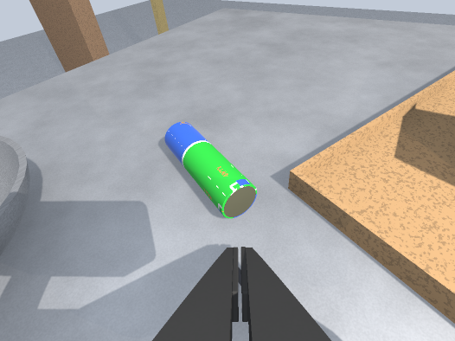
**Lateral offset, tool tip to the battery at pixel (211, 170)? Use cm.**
1.4 centimeters to the left

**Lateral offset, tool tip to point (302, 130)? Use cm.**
4.6 centimeters to the right

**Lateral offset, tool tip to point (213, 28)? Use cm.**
3.8 centimeters to the left

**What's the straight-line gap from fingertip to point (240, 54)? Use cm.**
26.3 centimeters

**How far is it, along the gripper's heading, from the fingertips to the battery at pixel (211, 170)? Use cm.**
3.0 centimeters

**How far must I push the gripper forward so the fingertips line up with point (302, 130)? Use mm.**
89 millimeters

